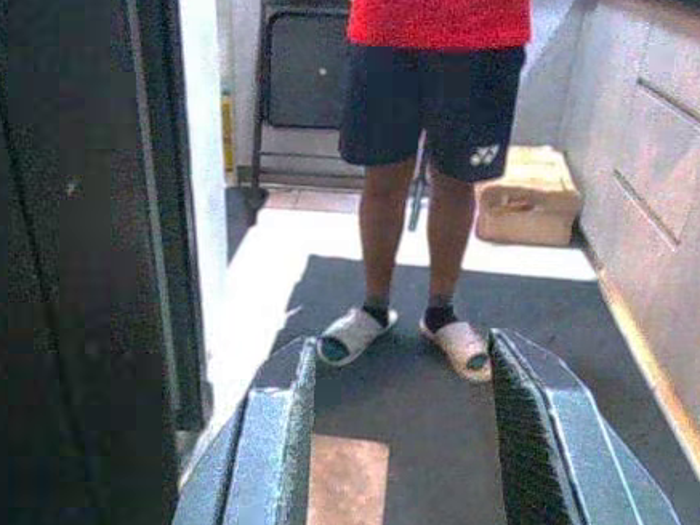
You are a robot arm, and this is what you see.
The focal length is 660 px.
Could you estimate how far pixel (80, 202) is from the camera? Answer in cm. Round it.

Approx. 29 cm

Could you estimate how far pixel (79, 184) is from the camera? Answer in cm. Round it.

Approx. 29 cm

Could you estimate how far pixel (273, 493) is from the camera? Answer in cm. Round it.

Approx. 7 cm

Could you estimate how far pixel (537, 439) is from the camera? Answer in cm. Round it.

Approx. 8 cm

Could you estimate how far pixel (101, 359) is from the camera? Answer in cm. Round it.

Approx. 32 cm

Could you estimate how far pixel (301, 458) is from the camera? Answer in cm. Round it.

Approx. 9 cm

